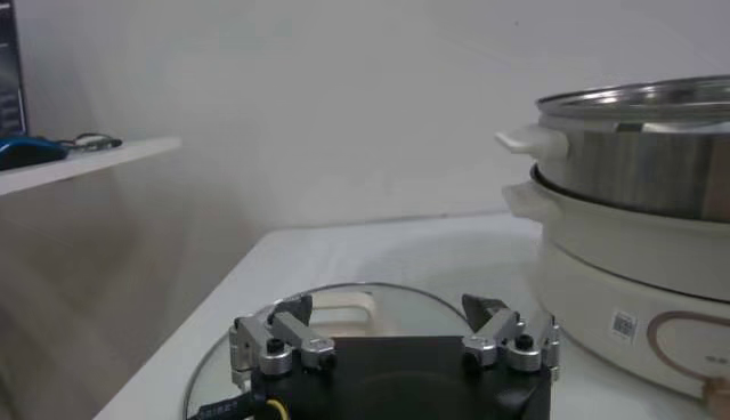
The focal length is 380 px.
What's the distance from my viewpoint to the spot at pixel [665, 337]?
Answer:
approximately 26 centimeters
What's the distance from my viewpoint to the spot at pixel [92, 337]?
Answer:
approximately 89 centimeters
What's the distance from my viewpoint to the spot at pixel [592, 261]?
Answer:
approximately 30 centimeters
